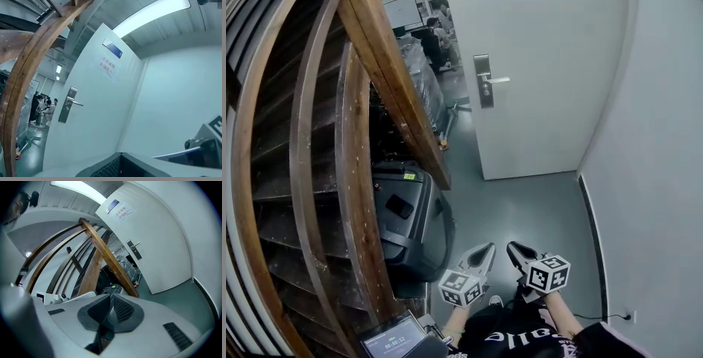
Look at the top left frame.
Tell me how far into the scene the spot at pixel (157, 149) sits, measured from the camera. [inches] 26.7 in.
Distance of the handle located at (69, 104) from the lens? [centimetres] 76.5 cm.
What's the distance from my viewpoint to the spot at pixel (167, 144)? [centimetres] 64.1 cm.
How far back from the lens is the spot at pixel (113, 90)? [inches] 41.7 in.
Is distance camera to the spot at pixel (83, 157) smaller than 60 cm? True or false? False.
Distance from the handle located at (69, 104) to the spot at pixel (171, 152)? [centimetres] 109.0 cm.
